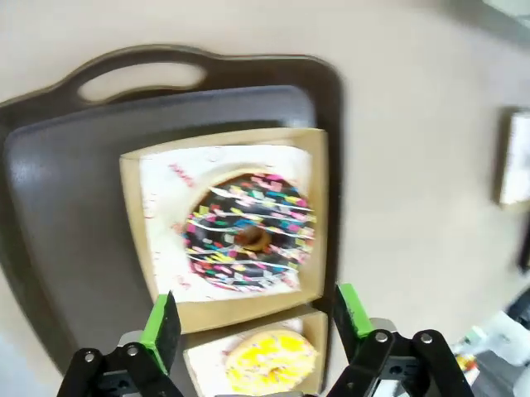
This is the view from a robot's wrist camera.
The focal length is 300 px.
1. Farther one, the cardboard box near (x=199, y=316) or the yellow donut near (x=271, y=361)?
The yellow donut
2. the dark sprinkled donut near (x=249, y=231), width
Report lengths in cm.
9.1 centimeters
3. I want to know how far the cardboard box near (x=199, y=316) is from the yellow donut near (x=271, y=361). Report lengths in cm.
9.3 centimeters
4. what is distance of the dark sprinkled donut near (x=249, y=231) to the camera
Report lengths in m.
0.201 meters
